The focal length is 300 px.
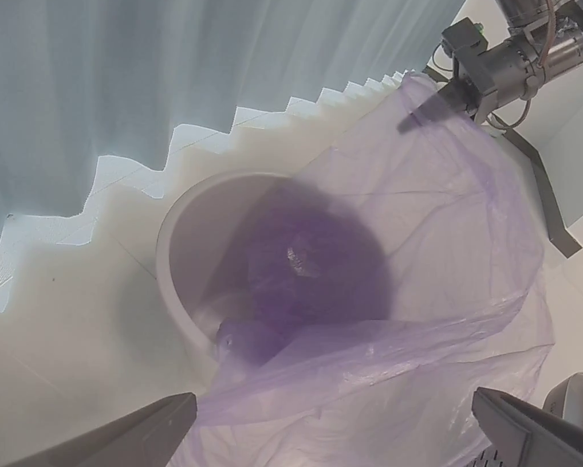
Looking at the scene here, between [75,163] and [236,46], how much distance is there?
383 millimetres

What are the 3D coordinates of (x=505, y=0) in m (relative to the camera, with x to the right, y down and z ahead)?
(0.212, -0.249, 0.212)

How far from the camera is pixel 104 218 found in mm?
499

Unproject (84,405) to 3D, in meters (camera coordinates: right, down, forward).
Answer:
(-0.283, 0.221, 0.319)

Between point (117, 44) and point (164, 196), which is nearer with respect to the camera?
point (117, 44)

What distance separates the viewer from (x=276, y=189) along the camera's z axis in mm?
345

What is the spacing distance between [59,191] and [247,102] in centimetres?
52.2

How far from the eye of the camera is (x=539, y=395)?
0.508 metres

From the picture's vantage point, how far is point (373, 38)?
94.5 centimetres

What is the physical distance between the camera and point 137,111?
0.471 meters

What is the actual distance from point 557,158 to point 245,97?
179.5cm

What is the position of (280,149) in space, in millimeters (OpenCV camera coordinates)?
(-33, -230, 811)

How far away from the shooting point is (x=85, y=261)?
0.442 meters

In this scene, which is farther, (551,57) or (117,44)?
(117,44)

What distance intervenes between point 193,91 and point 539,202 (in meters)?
1.655

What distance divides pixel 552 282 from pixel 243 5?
4.049 feet

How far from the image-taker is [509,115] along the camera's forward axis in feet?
5.418

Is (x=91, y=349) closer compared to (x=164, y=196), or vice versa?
(x=91, y=349)

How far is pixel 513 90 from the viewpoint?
9.40 inches

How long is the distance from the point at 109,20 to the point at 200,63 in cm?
23.6

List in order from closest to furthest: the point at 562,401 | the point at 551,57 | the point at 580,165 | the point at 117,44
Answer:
the point at 551,57 < the point at 562,401 < the point at 117,44 < the point at 580,165

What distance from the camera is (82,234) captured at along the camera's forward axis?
46.8cm

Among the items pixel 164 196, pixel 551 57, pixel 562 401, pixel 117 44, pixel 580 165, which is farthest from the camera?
pixel 580 165
